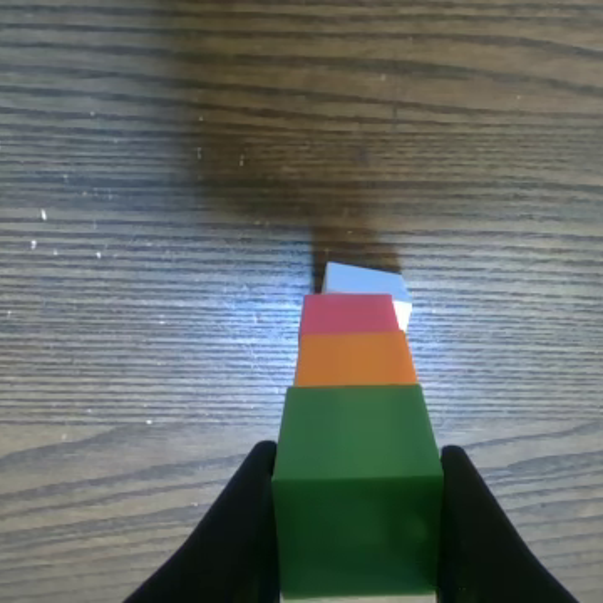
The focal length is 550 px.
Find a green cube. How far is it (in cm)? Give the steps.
Pixel: (355, 471)
Opposite edges: (273, 493), (441, 488)
Size in pixels = sqrt((441 - 273)**2 + (493 - 488)**2) = 168 px
Physical size ~ 2.6 cm
Distance = focal length * physical size / size in pixels = 550 * 2.6 / 168 = 8.5 cm
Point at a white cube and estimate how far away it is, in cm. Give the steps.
Pixel: (349, 278)
Opposite edges: (327, 267), (410, 306)
Size in pixels = sqrt((410 - 327)**2 + (306 - 267)**2) = 92 px
Physical size ~ 3.0 cm
Distance = focal length * physical size / size in pixels = 550 * 3.0 / 92 = 17.9 cm
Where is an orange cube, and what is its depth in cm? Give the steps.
Pixel: (345, 359)
Opposite edges: (298, 360), (410, 357)
Size in pixels = sqrt((410 - 298)**2 + (360 - 357)**2) = 112 px
Physical size ~ 2.5 cm
Distance = focal length * physical size / size in pixels = 550 * 2.5 / 112 = 12.3 cm
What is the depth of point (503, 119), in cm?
16.8
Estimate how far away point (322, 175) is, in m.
0.172
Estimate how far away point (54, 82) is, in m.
0.160
